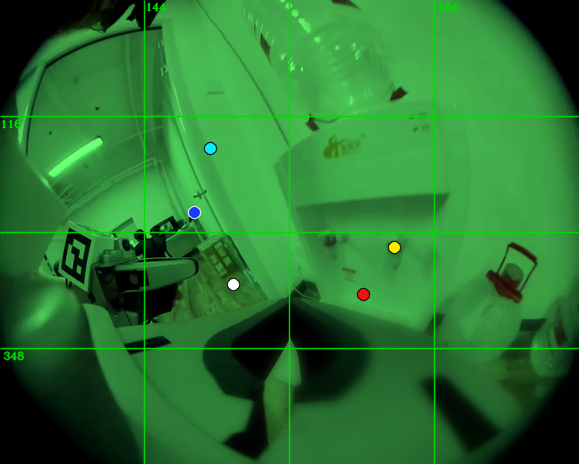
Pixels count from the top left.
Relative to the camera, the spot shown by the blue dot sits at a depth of 303.3 centimetres.
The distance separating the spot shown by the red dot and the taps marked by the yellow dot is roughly 17.5 centimetres.
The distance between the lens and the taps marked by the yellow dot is 20.3 centimetres.
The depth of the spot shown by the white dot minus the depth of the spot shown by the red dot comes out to 114.6 centimetres.
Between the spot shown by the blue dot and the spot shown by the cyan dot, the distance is 323.6 centimetres.
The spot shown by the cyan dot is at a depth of 54.0 centimetres.
